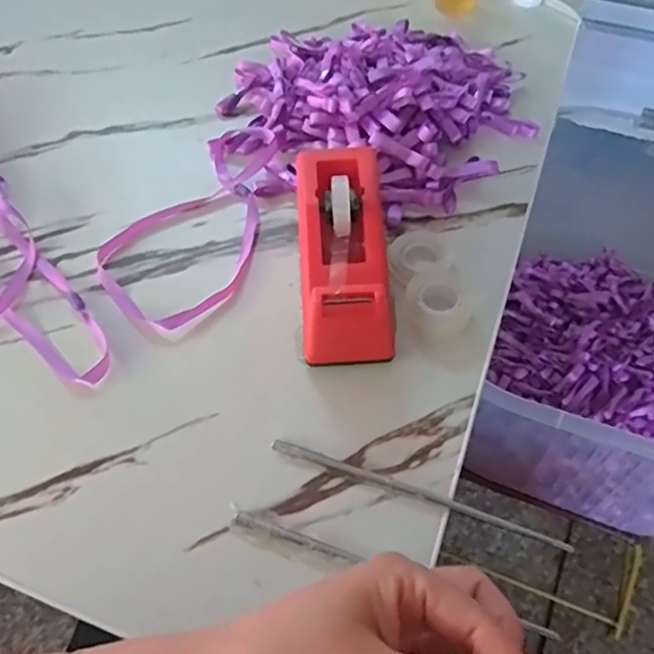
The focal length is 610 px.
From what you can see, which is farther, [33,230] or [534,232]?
[534,232]

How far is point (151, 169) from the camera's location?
536mm

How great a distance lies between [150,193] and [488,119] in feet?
1.017

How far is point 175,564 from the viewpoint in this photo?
0.345m

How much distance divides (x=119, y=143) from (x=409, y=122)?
272mm

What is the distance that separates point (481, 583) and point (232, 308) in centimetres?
27.0

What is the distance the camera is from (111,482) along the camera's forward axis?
1.229 feet

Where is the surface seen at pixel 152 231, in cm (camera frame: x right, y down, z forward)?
(-14.3, -7.8, 49.6)

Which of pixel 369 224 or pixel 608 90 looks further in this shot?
pixel 608 90

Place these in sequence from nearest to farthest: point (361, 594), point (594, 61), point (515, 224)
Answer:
1. point (361, 594)
2. point (515, 224)
3. point (594, 61)

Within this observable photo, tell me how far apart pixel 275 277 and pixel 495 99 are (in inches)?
11.14

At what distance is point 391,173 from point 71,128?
1.060 ft

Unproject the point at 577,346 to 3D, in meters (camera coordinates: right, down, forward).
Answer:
(0.323, 0.025, 0.782)

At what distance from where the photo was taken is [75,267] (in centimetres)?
47.6

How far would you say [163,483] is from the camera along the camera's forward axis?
0.374 metres

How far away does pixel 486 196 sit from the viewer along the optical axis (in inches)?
20.17

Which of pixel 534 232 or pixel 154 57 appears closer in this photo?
pixel 154 57

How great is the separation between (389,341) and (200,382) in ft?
0.432

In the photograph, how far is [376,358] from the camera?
40.8cm

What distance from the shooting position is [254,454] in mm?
380

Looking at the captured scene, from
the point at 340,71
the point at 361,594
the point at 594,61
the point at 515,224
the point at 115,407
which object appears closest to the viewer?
the point at 361,594

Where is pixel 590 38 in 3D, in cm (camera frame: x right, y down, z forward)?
(63.7, -69.6, 146.3)

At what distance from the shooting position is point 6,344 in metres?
0.441
